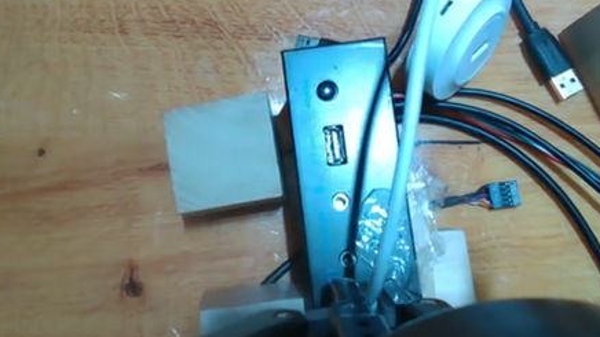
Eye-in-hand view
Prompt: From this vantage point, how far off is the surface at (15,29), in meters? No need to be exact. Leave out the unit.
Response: 0.33

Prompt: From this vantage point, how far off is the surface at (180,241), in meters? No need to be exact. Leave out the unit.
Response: 0.32

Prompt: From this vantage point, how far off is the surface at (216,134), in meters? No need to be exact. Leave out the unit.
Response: 0.28

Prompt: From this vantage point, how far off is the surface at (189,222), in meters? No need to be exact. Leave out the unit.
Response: 0.32

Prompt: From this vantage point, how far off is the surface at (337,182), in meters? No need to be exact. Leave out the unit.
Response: 0.25

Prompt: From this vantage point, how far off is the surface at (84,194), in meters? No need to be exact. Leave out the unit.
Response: 0.32

